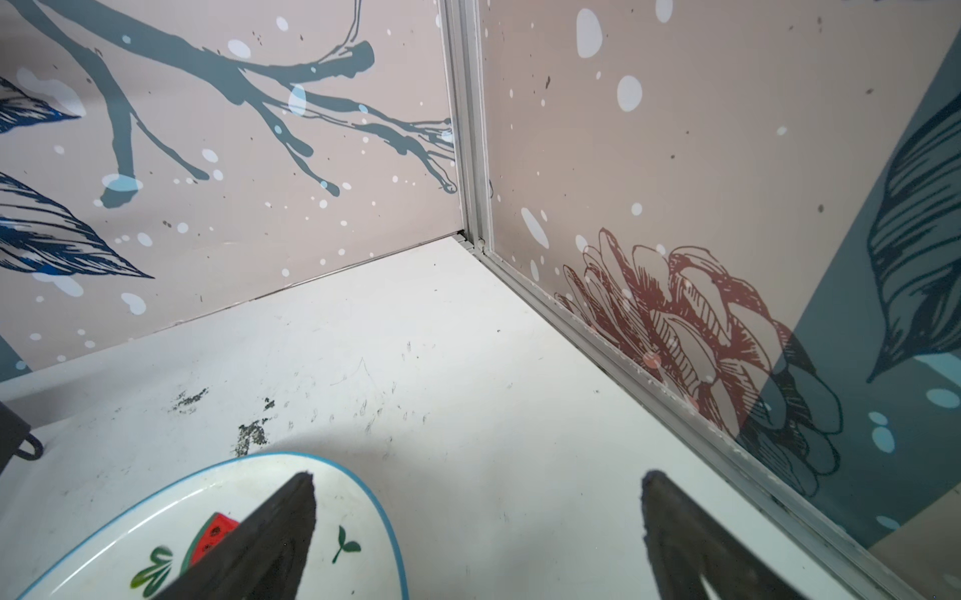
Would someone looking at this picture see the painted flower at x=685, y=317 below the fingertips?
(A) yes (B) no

B

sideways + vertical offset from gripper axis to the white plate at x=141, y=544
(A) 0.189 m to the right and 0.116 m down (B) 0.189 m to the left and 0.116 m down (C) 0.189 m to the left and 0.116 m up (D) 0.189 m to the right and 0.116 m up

B

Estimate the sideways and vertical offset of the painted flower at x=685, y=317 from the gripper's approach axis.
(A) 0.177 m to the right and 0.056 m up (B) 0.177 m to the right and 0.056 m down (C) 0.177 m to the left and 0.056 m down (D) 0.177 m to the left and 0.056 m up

B

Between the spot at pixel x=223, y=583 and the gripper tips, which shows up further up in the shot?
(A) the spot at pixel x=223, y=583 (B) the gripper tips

B

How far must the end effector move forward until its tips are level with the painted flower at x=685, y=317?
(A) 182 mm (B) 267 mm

A

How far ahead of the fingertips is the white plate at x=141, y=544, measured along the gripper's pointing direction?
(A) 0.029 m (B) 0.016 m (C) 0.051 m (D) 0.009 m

C

